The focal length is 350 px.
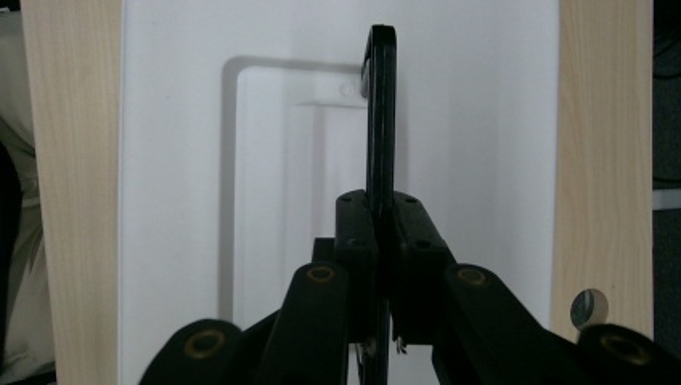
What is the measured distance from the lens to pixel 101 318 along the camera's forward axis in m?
0.290

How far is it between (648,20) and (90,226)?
1.940 feet

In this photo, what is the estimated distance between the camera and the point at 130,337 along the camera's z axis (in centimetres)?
25.7

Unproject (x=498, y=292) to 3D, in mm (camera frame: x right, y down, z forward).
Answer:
(32, 20, 69)

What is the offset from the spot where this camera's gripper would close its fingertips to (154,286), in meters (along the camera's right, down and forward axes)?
(-0.146, 0.063, 0.146)

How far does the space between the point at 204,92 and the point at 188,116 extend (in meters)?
0.021

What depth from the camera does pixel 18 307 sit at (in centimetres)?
34.5

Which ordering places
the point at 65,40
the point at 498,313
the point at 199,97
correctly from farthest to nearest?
1. the point at 65,40
2. the point at 199,97
3. the point at 498,313

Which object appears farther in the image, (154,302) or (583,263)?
(583,263)

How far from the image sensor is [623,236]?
0.388 meters

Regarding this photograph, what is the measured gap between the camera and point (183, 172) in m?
0.257

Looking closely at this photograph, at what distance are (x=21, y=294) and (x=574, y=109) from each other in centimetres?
59.5

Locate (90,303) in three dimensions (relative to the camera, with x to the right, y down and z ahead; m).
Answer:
(-0.207, 0.093, 0.288)

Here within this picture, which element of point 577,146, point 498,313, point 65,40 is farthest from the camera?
point 577,146

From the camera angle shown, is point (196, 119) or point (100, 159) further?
point (100, 159)

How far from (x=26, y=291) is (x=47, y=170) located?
0.503 ft

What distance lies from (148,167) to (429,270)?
0.783ft

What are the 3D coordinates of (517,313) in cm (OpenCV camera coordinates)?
(3.2, 2.2, 6.3)

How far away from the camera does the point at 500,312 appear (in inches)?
2.49

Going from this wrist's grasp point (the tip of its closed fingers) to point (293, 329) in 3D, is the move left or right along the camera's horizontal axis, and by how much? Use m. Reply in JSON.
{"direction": "left", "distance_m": 0.017}

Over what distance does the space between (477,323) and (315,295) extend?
3.0cm

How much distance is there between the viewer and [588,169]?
37.3 centimetres

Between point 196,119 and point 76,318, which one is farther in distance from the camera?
point 76,318

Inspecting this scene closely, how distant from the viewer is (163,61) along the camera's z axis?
0.250m

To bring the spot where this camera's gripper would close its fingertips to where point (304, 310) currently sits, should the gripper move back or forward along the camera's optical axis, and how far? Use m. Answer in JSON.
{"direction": "back", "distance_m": 0.049}

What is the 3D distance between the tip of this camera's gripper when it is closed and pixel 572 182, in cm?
35.2

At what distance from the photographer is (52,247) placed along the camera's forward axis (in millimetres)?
281
